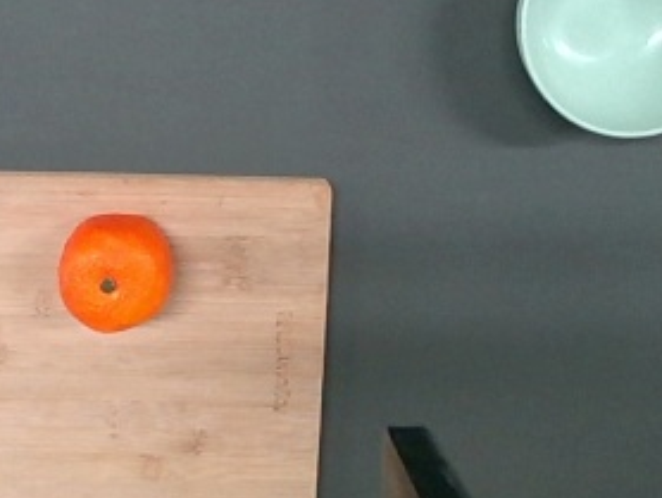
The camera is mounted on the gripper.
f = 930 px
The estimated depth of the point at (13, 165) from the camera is 564 mm.
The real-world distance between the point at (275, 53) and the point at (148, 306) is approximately 174 mm.
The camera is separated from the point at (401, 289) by 625 mm.
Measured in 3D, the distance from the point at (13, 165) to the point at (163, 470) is 227 mm.
